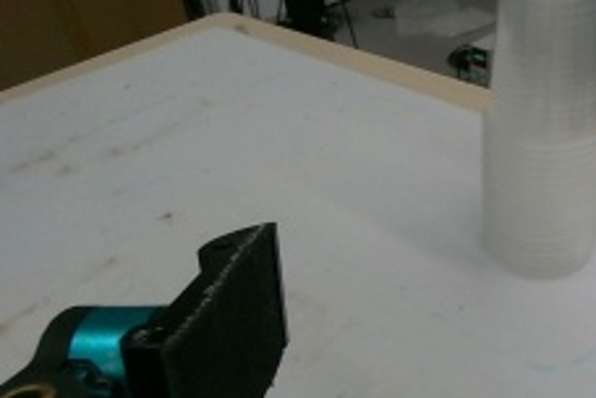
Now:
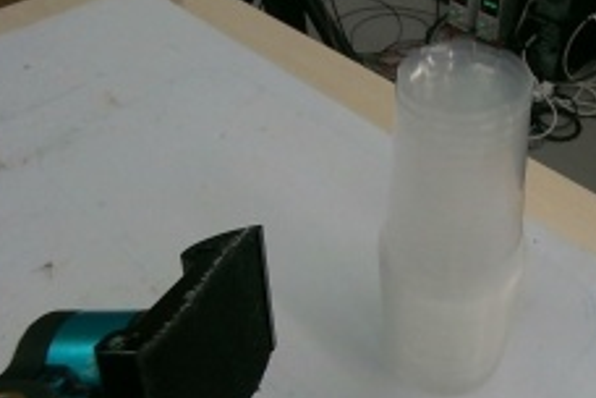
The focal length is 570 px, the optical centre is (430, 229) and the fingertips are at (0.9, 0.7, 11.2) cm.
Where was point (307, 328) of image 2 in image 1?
[409, 241]
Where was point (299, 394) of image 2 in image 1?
[410, 287]
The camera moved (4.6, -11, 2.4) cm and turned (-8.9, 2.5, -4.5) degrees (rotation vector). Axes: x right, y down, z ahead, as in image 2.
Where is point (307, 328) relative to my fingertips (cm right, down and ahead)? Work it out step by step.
In image 1: (409, 241)
Lens distortion: small
Without the rotation = (409, 241) rotated by (8.9, -2.5, 4.5) degrees = (386, 149)
Parallax in y = 149 - 328 = -179 px
Pixels from centre = 149 - 229 = -80 px
Depth = (focal length × move down - pixels from centre × move ahead) / parallax = (570 × (-11) - (-80) × 2.4) / (-179) = (-6270 - (-192)) / (-179) = -6078 / (-179) = 34.0 cm
Right of the camera = (x - centre x) × depth / focal length = (307 - 430) × 34.0 / 570 = -7.3 cm
Down from the camera = (y - centre y) × depth / focal length = (328 - 229) × 34.0 / 570 = 5.9 cm
From the fingertips = (right, down, depth) - fingertips = (-7.3, 5.9, 34.0) - (0.9, 0.7, 11.2) = (-8.2, 5.2, 22.8) cm
Between the fingers? no
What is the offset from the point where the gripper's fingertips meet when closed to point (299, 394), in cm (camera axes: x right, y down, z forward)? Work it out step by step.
In image 1: (410, 287)
Lens distortion: small
Without the rotation = (410, 287) rotated by (8.9, -2.5, 4.5) degrees = (384, 196)
Parallax in y = 196 - 394 = -198 px
Pixels from centre = 196 - 229 = -33 px
Depth = (focal length × move down - pixels from centre × move ahead) / parallax = (570 × (-11) - (-33) × 2.4) / (-198) = (-6270 - (-79.2)) / (-198) = -6190.8 / (-198) = 31.3 cm
Right of the camera = (x - centre x) × depth / focal length = (299 - 430) × 31.3 / 570 = -7.2 cm
Down from the camera = (y - centre y) × depth / focal length = (394 - 229) × 31.3 / 570 = 9.1 cm
From the fingertips = (right, down, depth) - fingertips = (-7.2, 9.1, 31.3) - (0.9, 0.7, 11.2) = (-8.1, 8.4, 20.1) cm
Between the fingers? no
